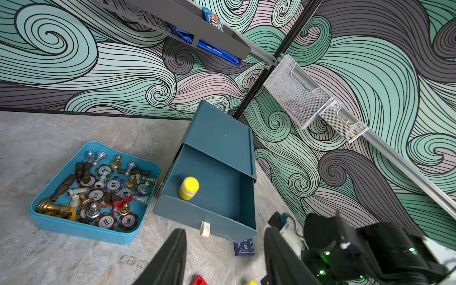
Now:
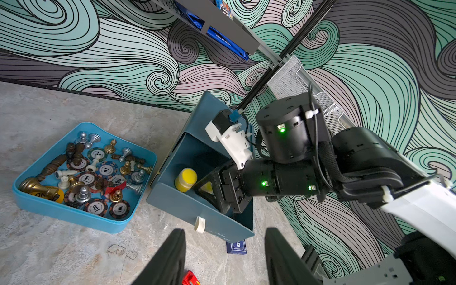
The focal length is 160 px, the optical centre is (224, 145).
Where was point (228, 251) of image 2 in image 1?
[236, 254]
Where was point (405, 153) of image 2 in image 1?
[408, 141]
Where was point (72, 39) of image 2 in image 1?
[73, 65]
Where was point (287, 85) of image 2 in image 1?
[283, 83]
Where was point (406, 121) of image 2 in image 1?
[407, 108]
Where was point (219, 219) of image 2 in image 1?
[224, 222]
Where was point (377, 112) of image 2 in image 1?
[377, 102]
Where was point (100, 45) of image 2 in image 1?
[100, 67]
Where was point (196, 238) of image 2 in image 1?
[204, 244]
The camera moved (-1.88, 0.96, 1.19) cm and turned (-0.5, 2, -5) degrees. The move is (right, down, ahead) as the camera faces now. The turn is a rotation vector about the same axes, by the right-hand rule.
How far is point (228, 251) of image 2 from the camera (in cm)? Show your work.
In image 1: (236, 254)
Lens distortion: small, but non-square pixels can throw off triangulation
Depth ≈ 45.7 cm
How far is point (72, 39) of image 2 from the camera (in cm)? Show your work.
In image 1: (73, 65)
Lens distortion: small, but non-square pixels can throw off triangulation
Depth ≈ 40.6 cm
